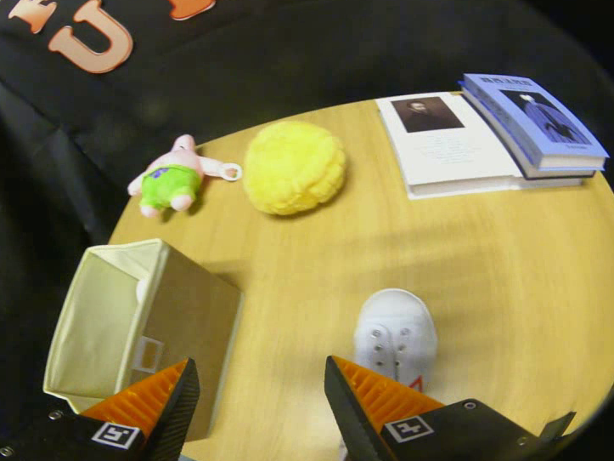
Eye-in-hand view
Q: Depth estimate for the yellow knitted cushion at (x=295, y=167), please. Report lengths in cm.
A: about 37.3 cm
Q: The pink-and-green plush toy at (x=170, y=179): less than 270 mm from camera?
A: no
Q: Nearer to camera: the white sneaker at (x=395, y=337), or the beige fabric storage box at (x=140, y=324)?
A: the beige fabric storage box
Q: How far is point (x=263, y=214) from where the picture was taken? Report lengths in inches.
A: about 18.9 in
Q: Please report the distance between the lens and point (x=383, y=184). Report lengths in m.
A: about 0.421 m
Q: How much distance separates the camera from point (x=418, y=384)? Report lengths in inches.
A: about 8.6 in
